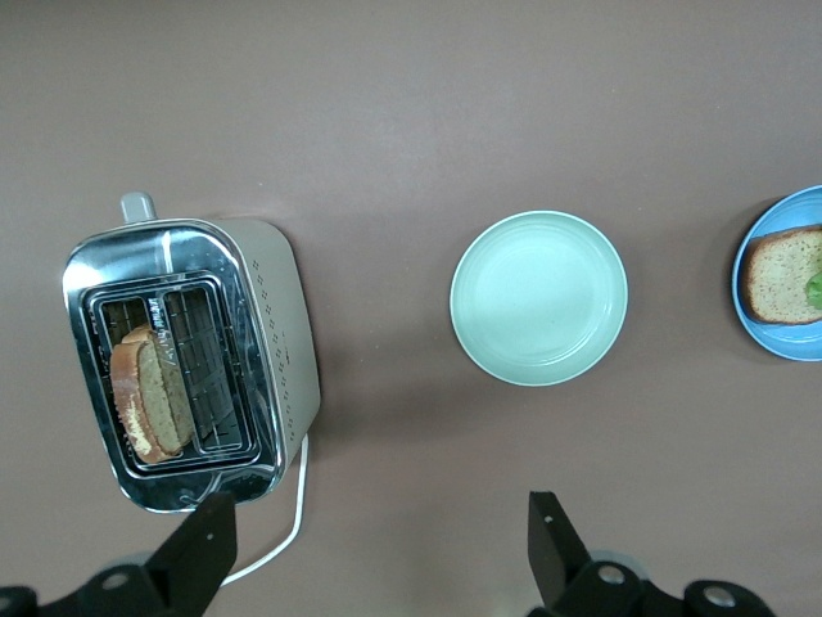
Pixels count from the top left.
Suppose a fan blew on the silver toaster from the side that faces the centre of the picture. Which way would it get pushed, right or left?
left
Suppose a sheet of paper hides the photo's left half. Would most of the silver toaster be hidden?
yes
